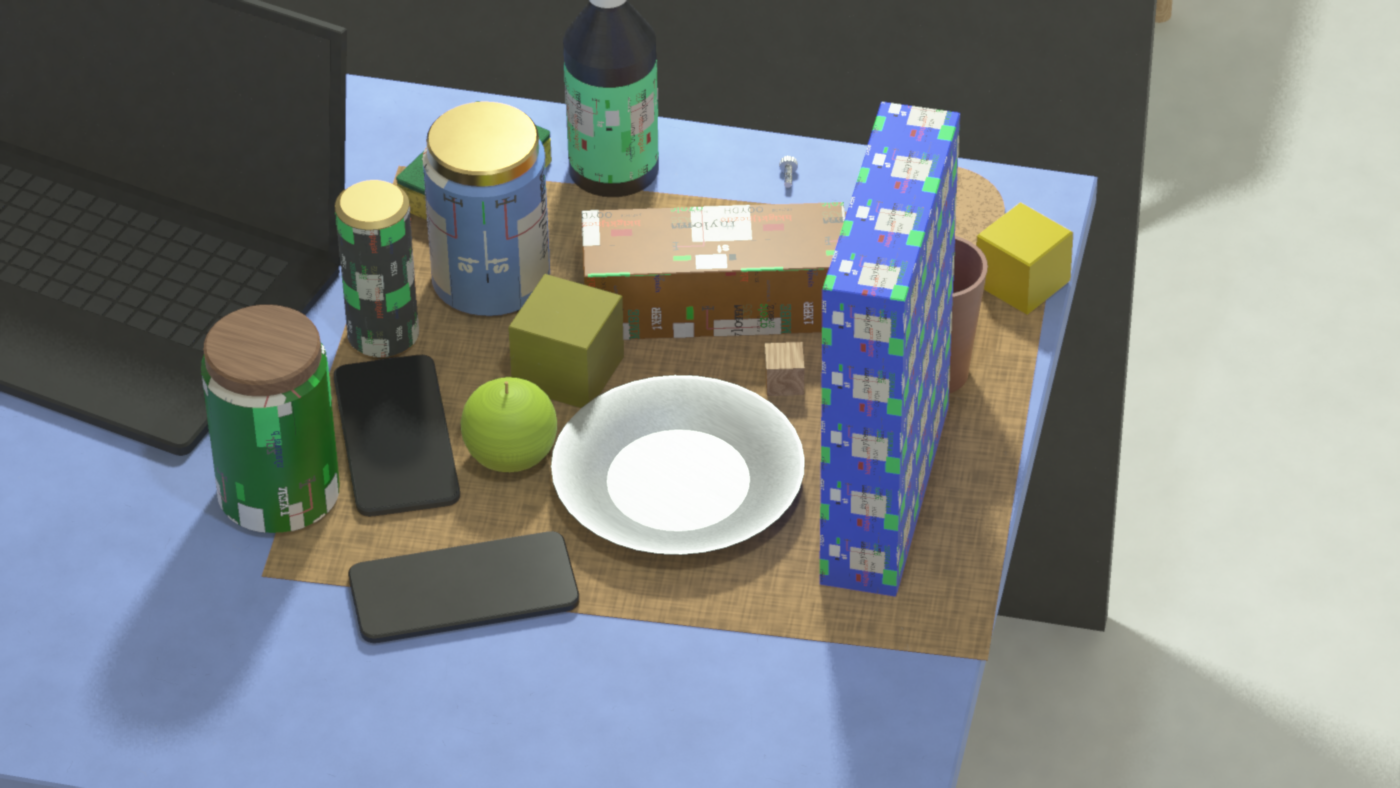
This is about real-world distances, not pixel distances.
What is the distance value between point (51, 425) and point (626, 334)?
424 mm

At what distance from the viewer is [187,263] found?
318.5 centimetres

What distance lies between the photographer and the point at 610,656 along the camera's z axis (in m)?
2.910

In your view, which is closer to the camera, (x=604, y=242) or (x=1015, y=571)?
(x=604, y=242)

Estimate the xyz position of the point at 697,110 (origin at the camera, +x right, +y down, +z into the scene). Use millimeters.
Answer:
(-2, -242, 3632)

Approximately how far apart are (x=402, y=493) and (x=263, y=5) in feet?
1.234

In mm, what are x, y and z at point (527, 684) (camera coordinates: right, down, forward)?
(-117, 197, 2893)

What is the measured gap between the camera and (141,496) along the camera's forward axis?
302.7cm

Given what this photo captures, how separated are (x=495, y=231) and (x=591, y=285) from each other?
0.080 meters

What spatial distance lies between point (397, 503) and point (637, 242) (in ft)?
0.904

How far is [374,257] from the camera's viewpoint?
3051 mm

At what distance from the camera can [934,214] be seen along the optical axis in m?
2.835

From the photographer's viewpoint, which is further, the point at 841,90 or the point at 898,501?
the point at 841,90

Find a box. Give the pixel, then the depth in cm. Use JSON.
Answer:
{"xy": [714, 267], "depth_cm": 309.6}

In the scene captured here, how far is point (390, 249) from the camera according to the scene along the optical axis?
3.050m

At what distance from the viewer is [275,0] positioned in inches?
143.80

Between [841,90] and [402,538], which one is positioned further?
[841,90]

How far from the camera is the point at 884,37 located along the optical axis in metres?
3.531
